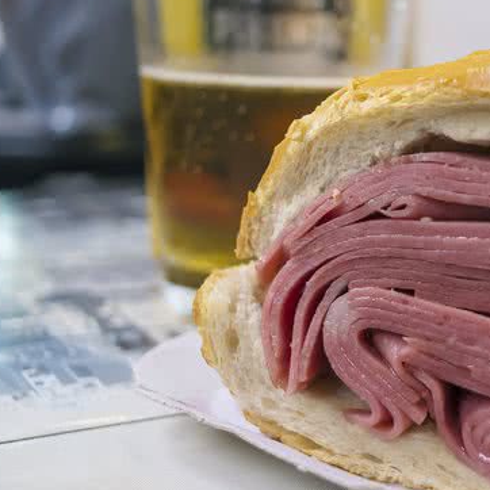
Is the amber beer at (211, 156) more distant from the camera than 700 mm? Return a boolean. False
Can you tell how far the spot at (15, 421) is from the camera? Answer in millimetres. Around 334 mm
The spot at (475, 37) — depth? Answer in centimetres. Around 47.9 cm
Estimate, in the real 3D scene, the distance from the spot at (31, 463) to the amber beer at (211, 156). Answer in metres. Around 0.122 m
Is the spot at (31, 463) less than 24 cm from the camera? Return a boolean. False
